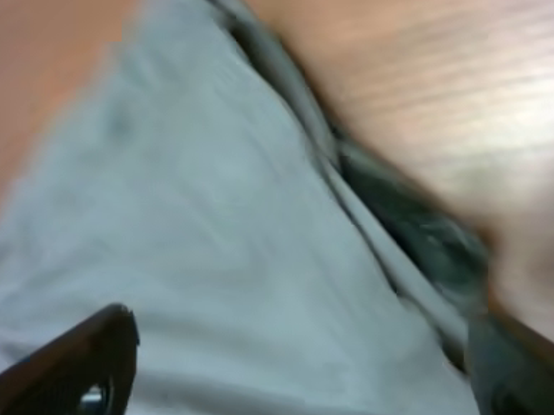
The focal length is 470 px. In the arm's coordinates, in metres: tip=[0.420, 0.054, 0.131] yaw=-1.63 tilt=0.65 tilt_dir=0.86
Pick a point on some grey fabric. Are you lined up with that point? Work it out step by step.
Grey fabric: pixel (176, 233)
Where the gripper would land, going straight down: (458, 223)
Gap right in the image: about -0.187 m
Gap up in the image: about -0.027 m
Image right, in the arm's axes = (cos(yaw), sin(yaw)) = (cos(-1.63), sin(-1.63)) = (-0.059, -0.998)
Image up, in the arm's axes = (-sin(yaw), cos(yaw)) = (0.998, -0.059)
Move = gap right * image right + gap up * image up = -0.187 * (-0.059, -0.998) + (-0.027) * (0.998, -0.059) = (-0.016, 0.188) m
Target = tip + move = (0.420, 0.054) + (-0.016, 0.188) = (0.404, 0.242) m
Distance to move = sqrt((-0.016)^2 + 0.188^2) = 0.189 m
Lined up (within 0.02 m)? 0.189 >= 0.02, so no
